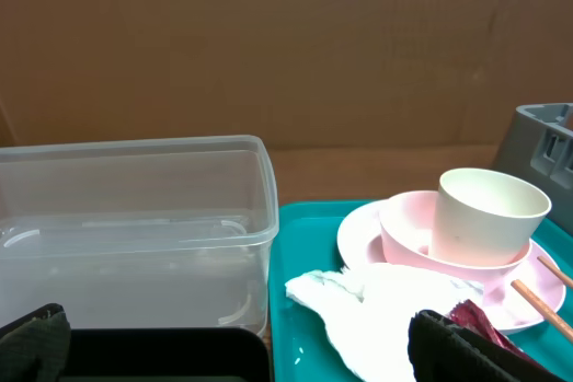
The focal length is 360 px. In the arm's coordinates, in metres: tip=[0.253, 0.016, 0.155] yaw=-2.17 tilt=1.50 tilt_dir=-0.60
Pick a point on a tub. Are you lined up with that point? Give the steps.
Tub: at (109, 219)
Where the gripper would land if lowered vertically: below the picture
Offset right in the picture ≈ -0.163 m
Offset up in the picture ≈ 0.290 m
Picture right, in the arm's axes = (cos(yaw), sin(yaw)) = (cos(-2.17), sin(-2.17)) = (-0.564, -0.826)
Picture up, in the arm's axes = (-sin(yaw), cos(yaw)) = (0.826, -0.564)
Move = offset right × picture right + offset up × picture up = -0.163 × (-0.564, -0.826) + 0.290 × (0.826, -0.564) = (0.331, -0.029) m
Target = tip + move = (0.253, 0.016) + (0.331, -0.029) = (0.584, -0.013) m
Distance to move = √(0.331² + (-0.029)²) = 0.332 m
Lined up (within 0.02 m)? 0.332 ≥ 0.02, so no
